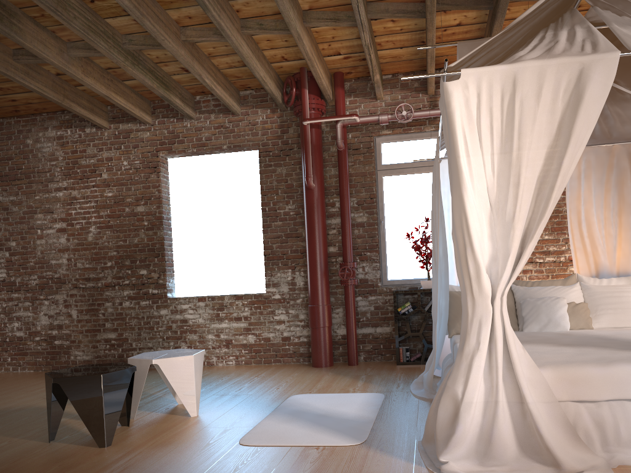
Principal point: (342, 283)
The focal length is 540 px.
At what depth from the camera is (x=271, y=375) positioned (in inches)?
234

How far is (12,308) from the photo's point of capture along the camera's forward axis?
723cm

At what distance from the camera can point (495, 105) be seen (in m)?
2.83

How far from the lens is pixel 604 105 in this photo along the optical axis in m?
4.38

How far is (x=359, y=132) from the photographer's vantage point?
645cm

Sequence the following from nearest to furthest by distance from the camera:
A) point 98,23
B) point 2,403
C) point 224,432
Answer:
point 224,432
point 98,23
point 2,403

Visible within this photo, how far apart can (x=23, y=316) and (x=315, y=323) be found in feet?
13.2

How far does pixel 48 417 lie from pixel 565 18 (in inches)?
167

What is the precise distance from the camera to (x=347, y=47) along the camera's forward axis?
563 centimetres

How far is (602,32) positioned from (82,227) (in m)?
6.20

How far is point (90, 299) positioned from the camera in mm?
7046

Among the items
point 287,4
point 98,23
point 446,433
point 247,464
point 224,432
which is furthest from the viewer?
point 98,23

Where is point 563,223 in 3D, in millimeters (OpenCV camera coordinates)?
(2481, -671, 6110)

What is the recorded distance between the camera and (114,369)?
12.3ft

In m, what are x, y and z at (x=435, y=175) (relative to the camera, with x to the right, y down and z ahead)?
(0.79, -0.92, 4.63)

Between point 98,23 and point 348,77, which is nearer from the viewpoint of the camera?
point 98,23

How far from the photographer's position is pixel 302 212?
6.58 metres

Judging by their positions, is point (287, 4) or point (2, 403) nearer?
point (287, 4)

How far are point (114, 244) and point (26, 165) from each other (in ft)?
5.31

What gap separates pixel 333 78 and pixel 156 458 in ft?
15.6

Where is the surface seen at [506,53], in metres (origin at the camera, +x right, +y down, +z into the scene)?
(0.99, -1.39, 3.30)

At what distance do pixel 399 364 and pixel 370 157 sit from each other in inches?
96.3

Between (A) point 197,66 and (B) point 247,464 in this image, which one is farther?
(A) point 197,66
